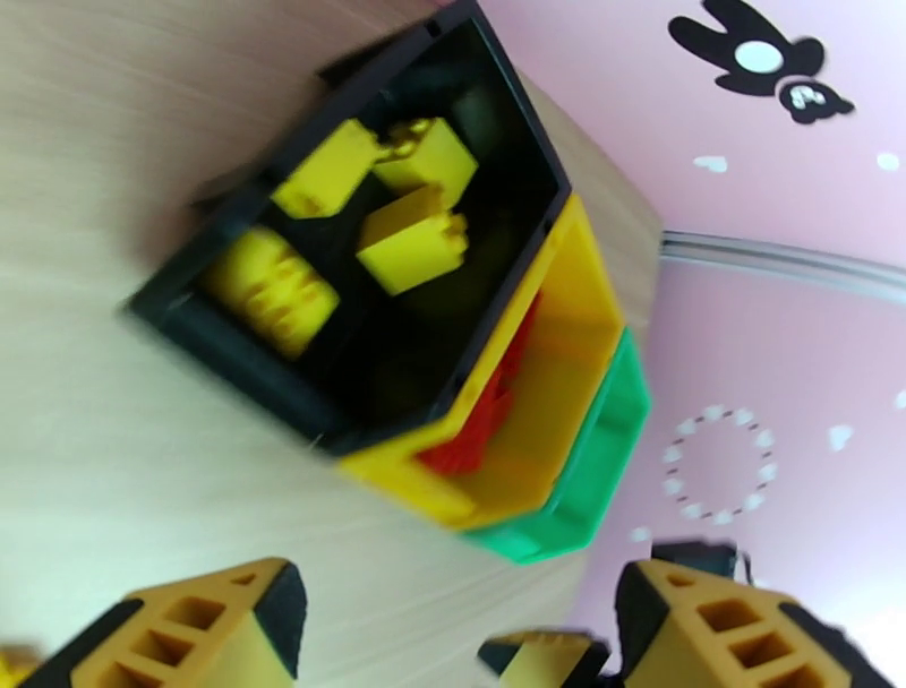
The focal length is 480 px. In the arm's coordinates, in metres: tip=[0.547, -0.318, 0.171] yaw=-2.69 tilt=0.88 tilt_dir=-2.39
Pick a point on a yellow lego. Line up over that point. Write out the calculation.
Yellow lego: at (413, 242)
Going straight down, the gripper lands at: (197, 403)
Error right in the image ≈ 0.098 m
Error up in the image ≈ 0.066 m
Image right, in the arm's axes = (cos(yaw), sin(yaw)) = (cos(-2.69), sin(-2.69)) = (-0.900, -0.436)
Image up, in the arm's axes = (-sin(yaw), cos(yaw)) = (0.436, -0.900)
Move = error right × image right + error up × image up = 0.098 × (-0.900, -0.436) + 0.066 × (0.436, -0.900) = (-0.059, -0.102) m
New position = tip + move = (0.547, -0.318) + (-0.059, -0.102) = (0.488, -0.420) m
Distance to move = √((-0.059)² + (-0.102)²) = 0.118 m
Lined up already (within 0.02 m)? 0.118 ≥ 0.02, so no
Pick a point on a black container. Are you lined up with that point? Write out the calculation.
Black container: at (389, 363)
Going straight down, the gripper lands at: (197, 403)
Error right in the image ≈ 0.081 m
Error up in the image ≈ 0.011 m
Image right, in the arm's axes = (cos(yaw), sin(yaw)) = (cos(-2.69), sin(-2.69)) = (-0.900, -0.436)
Image up, in the arm's axes = (-sin(yaw), cos(yaw)) = (0.436, -0.900)
Move = error right × image right + error up × image up = 0.081 × (-0.900, -0.436) + 0.011 × (0.436, -0.900) = (-0.068, -0.045) m
New position = tip + move = (0.547, -0.318) + (-0.068, -0.045) = (0.479, -0.363) m
Distance to move = √((-0.068)² + (-0.045)²) = 0.082 m
Lined up (within 0.02 m)? 0.082 ≥ 0.02, so no
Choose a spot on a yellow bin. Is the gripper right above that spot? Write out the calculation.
Yellow bin: at (573, 337)
Going straight down, the gripper lands at: (197, 403)
Error right in the image ≈ 0.237 m
Error up in the image ≈ 0.001 m
Image right, in the arm's axes = (cos(yaw), sin(yaw)) = (cos(-2.69), sin(-2.69)) = (-0.900, -0.436)
Image up, in the arm's axes = (-sin(yaw), cos(yaw)) = (0.436, -0.900)
Move = error right × image right + error up × image up = 0.237 × (-0.900, -0.436) + 0.001 × (0.436, -0.900) = (-0.213, -0.104) m
New position = tip + move = (0.547, -0.318) + (-0.213, -0.104) = (0.334, -0.422) m
Distance to move = √((-0.213)² + (-0.104)²) = 0.237 m
Lined up (within 0.02 m)? 0.237 ≥ 0.02, so no
